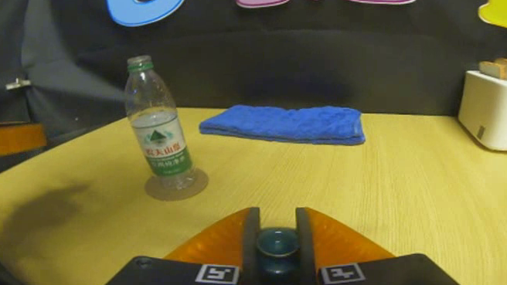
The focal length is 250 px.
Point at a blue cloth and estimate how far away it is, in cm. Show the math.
Pixel: (318, 125)
Opposite edges: (202, 122), (361, 126)
Apparent size = √((361 − 202)² + (126 − 122)²) = 159 px
Physical size ≈ 36.1 cm
Depth = focal length × physical size ÷ apparent size = 250 × 36.1 ÷ 159 = 56.8 cm
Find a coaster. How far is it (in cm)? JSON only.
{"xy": [160, 193], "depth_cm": 34.0}
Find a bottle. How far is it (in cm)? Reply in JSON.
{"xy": [149, 104], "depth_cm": 28.2}
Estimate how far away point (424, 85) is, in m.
0.54
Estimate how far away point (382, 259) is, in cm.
7.3
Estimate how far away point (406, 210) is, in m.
0.27
